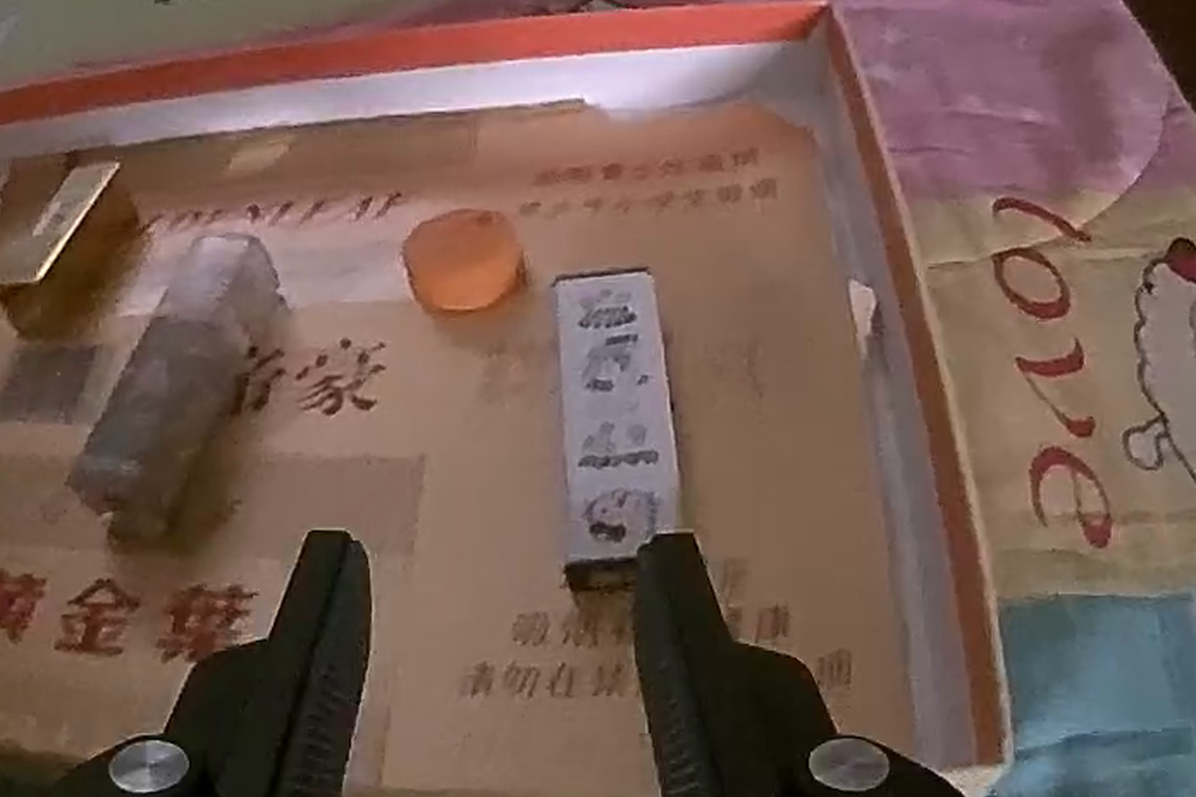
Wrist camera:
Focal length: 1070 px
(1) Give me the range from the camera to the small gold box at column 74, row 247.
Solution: 0.299 meters
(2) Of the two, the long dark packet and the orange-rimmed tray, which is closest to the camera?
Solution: the long dark packet
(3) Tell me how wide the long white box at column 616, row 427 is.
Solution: 0.024 meters
